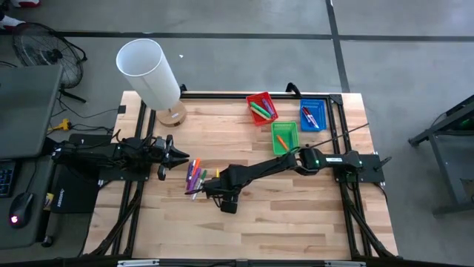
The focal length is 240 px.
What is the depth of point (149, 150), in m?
0.866
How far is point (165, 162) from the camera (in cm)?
84.9
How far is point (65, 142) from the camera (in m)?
0.853
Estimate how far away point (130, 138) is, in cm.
79.7
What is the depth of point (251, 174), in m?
0.748
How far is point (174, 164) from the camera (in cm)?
88.4
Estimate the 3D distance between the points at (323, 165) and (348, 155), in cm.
19.0
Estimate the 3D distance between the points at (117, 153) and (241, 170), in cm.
45.7
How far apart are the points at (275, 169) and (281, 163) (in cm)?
2.4
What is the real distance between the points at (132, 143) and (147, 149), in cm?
8.4
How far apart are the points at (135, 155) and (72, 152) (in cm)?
24.5
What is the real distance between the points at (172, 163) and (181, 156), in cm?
4.5
